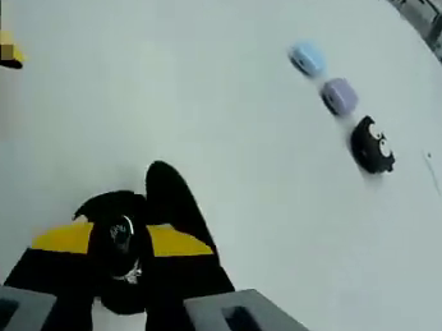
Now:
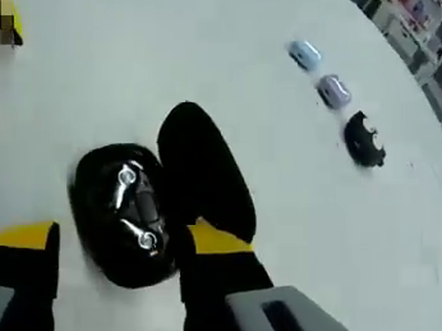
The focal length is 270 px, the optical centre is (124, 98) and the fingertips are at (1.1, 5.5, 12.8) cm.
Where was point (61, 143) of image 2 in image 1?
[68, 179]
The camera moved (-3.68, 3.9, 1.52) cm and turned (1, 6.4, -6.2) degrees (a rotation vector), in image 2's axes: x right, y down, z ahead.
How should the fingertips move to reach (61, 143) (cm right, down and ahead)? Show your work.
Same point in image 1: (68, 179)
Lens distortion: too large to triangulate
Estimated depth ≈ 18.7 cm
Right of the camera ≈ -4.5 cm
Down from the camera ≈ 3.2 cm
From the fingertips = (right, down, depth) - fingertips = (-4.5, 3.2, 18.7) - (1.1, 5.5, 12.8) = (-5.6, -2.3, 5.9) cm
Between the fingers? no
